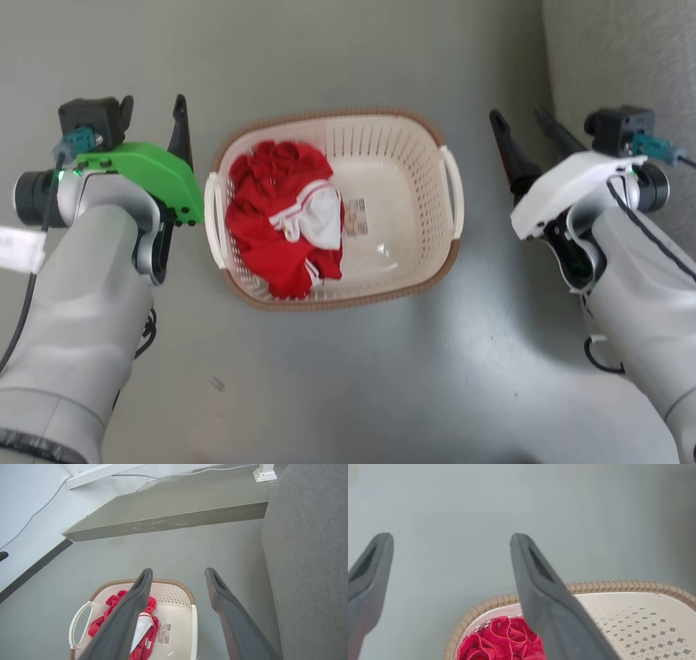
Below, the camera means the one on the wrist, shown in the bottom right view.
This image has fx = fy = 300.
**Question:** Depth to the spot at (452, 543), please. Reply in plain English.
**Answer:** Seen from the camera, the spot at (452, 543) lies at a depth of 456 millimetres.

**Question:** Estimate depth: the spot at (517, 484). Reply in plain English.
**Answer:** Measured from the camera, the spot at (517, 484) is 537 millimetres away.

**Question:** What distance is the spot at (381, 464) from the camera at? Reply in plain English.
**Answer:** The range from the camera to the spot at (381, 464) is 475 millimetres.

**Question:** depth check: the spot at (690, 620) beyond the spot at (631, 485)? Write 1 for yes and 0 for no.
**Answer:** 0

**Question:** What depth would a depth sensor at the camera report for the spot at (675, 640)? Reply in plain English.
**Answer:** The picture puts the spot at (675, 640) at a depth of 386 millimetres.

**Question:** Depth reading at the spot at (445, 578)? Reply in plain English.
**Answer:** By my estimate, the spot at (445, 578) is 429 millimetres from the camera.

